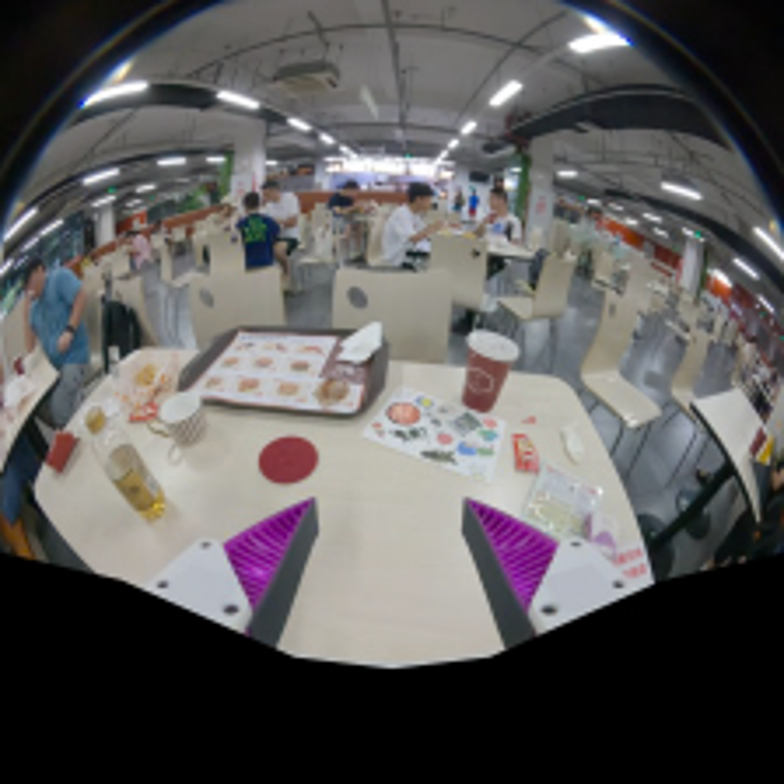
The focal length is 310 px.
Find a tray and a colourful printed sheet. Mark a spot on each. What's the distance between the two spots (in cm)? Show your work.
Tray: pixel (281, 365), depth ~ 59.5 cm
Colourful printed sheet: pixel (439, 432), depth ~ 48.9 cm
Offset across the image ~ 32.4 cm
Depth offset = 59.5 - 48.9 = 10.6 cm
Straight-line distance = sqrt(offset across the image**2 + depth offset**2) = sqrt(32.4**2 + 10.6**2) = 34.1 cm
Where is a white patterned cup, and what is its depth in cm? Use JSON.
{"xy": [183, 414], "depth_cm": 39.1}
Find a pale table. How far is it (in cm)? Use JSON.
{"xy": [369, 526], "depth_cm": 34.7}
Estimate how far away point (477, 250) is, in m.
1.58
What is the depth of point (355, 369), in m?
0.60
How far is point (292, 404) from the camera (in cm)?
50.6
